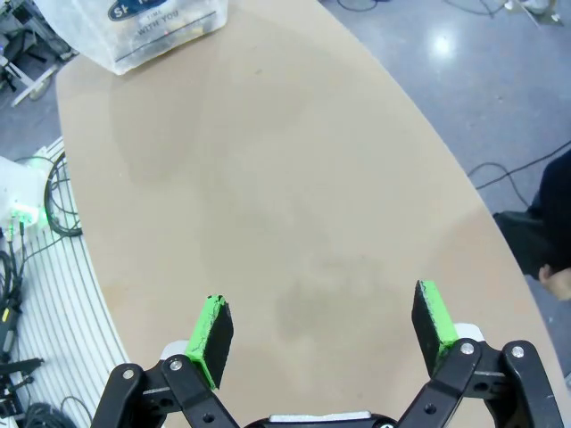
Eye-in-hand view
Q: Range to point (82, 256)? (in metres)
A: 0.52 metres
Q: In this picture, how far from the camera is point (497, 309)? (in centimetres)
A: 41 centimetres
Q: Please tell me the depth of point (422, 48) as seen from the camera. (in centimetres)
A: 152 centimetres
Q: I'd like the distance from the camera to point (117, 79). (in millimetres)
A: 575 millimetres
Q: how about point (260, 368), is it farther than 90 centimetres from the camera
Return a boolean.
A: False
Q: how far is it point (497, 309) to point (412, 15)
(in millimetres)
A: 1874 millimetres
